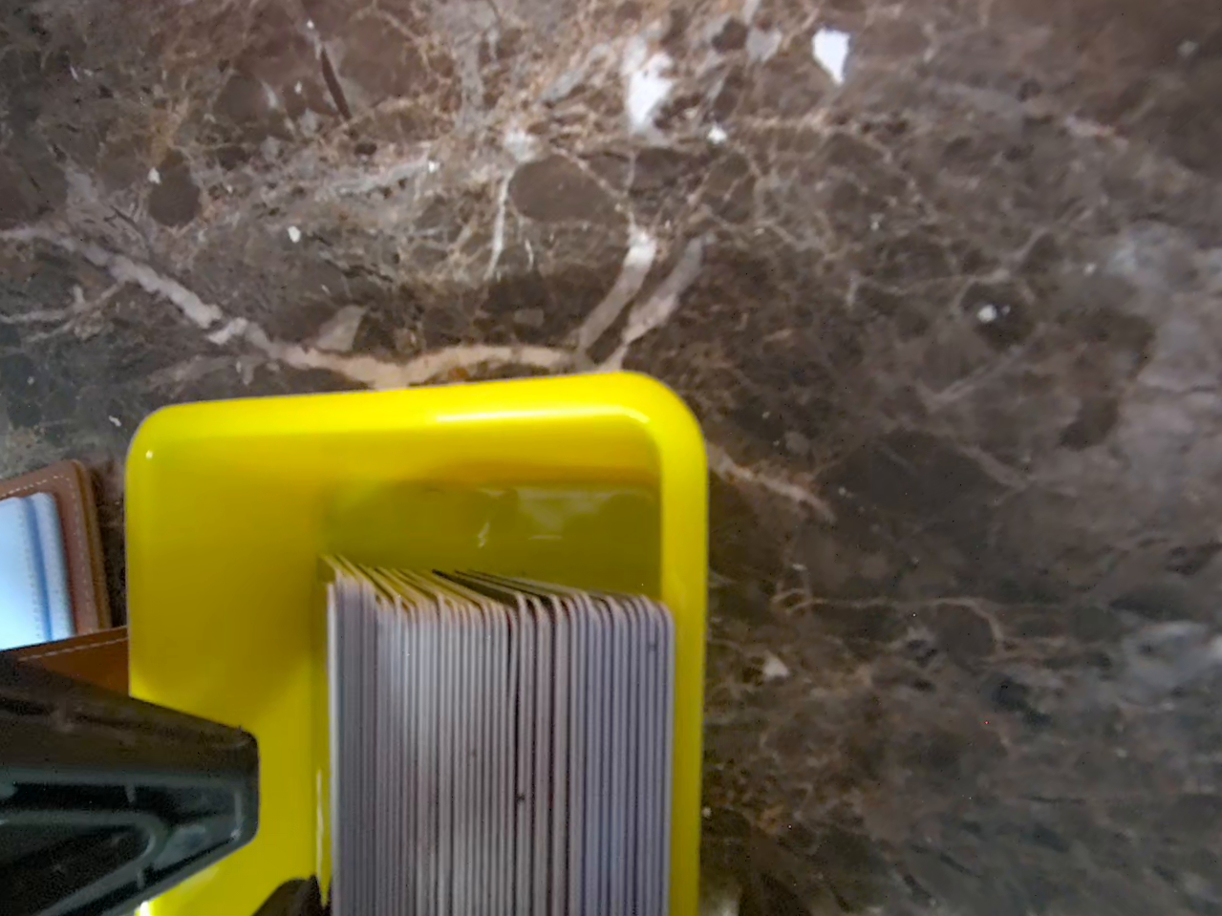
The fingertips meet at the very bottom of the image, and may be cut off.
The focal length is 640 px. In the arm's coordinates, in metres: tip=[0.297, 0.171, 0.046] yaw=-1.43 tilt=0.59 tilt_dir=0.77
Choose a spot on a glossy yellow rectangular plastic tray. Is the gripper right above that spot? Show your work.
Glossy yellow rectangular plastic tray: pixel (229, 598)
Going straight down, the gripper lands at: (518, 914)
Offset right in the picture ≈ -0.058 m
Offset up in the picture ≈ 0.042 m
Picture right, in the arm's axes = (cos(yaw), sin(yaw)) = (cos(-1.43), sin(-1.43)) = (0.140, -0.990)
Picture up, in the arm's axes = (-sin(yaw), cos(yaw)) = (0.990, 0.140)
Move = offset right × picture right + offset up × picture up = -0.058 × (0.140, -0.990) + 0.042 × (0.990, 0.140) = (0.033, 0.063) m
New position = tip + move = (0.297, 0.171) + (0.033, 0.063) = (0.330, 0.234) m
Distance to move = √(0.033² + 0.063²) = 0.071 m
Lined up (within 0.02 m)? 0.071 ≥ 0.02, so no
